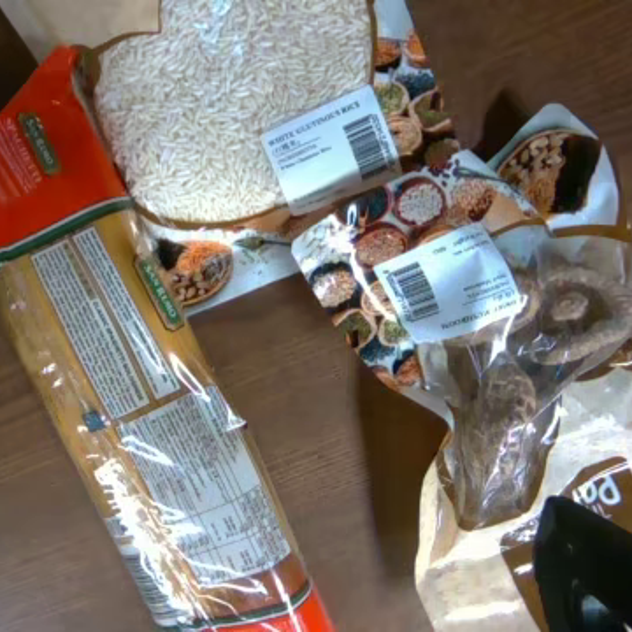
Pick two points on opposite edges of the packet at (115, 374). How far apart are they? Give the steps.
Actual size ≈ 7.0 cm
Edge pixels: (46, 406), (194, 339)
Size in the image = √((194 − 46)² + (406 − 339)²) = 162 px
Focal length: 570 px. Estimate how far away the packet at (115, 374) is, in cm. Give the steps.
Depth = focal length × actual size / size in the image = 570 × 7.0 / 162 = 24.6 cm
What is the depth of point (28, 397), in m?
0.283
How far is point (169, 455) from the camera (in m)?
0.236
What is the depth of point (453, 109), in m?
0.260
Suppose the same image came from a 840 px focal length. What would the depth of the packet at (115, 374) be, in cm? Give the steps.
Depth = focal length × actual size / size in the image = 840 × 7.0 / 162 = 36.3 cm
